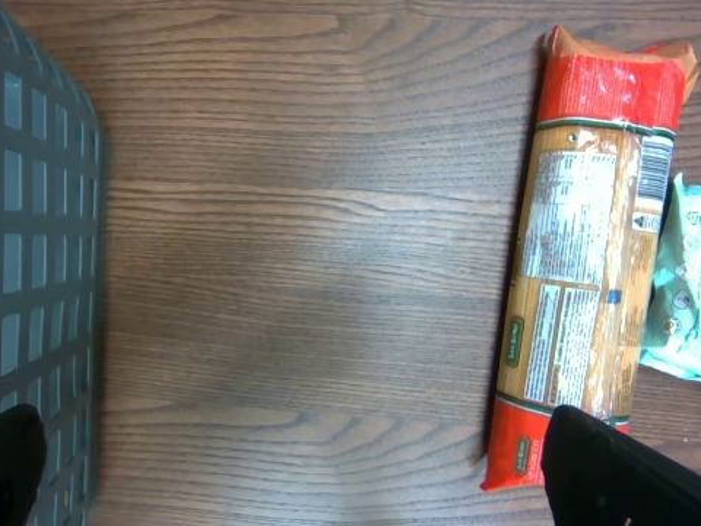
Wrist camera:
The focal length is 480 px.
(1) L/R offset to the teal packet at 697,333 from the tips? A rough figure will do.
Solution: 10 in to the right or so.
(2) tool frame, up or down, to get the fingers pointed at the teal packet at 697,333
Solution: Shift down.
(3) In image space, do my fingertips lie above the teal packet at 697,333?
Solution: No.
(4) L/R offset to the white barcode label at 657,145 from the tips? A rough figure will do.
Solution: 9 in to the right or so.
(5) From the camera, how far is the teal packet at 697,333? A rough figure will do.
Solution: I'd estimate 11 in.
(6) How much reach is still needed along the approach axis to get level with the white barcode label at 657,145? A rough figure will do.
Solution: Something like 9 in.
